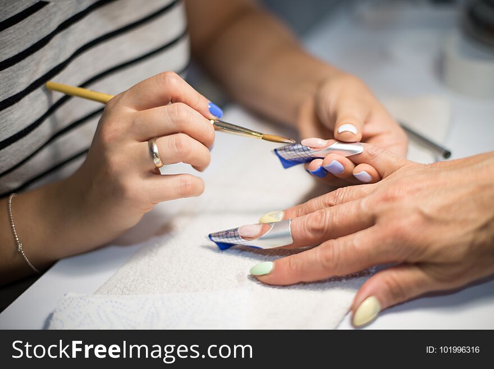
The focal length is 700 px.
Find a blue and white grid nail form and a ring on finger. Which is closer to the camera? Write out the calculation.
Blue and white grid nail form: at (310, 153), depth: about 47.4 cm
Ring on finger: at (155, 153), depth: about 42.9 cm
Comparison: 42.9 < 47.4
Closer to the camera: ring on finger
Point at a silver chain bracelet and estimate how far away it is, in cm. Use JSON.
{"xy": [15, 233], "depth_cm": 47.4}
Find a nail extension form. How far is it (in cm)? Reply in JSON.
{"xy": [261, 242], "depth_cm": 45.4}
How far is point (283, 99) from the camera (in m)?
0.60
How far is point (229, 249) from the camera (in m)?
0.47
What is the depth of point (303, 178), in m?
0.54
